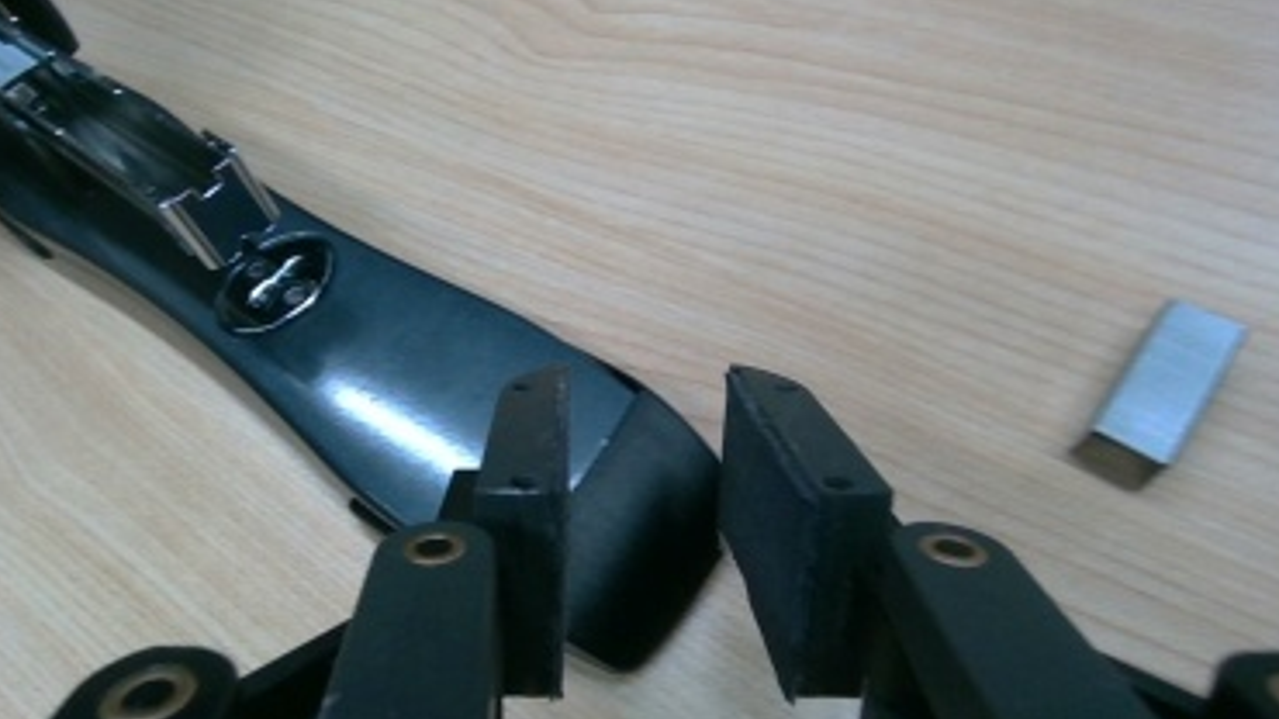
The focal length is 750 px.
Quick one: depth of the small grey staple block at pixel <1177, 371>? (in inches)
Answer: 5.1
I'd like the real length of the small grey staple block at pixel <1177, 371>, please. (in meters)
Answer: 0.036
